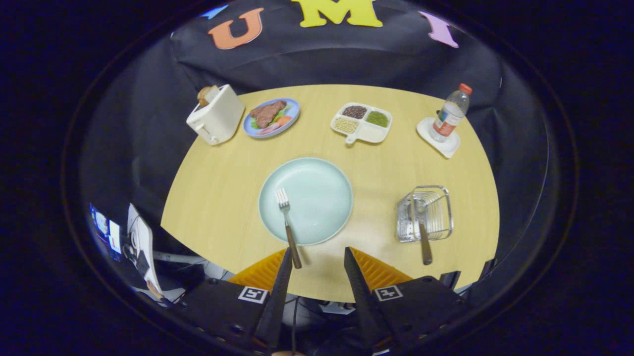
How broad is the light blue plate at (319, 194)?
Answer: 0.201m.
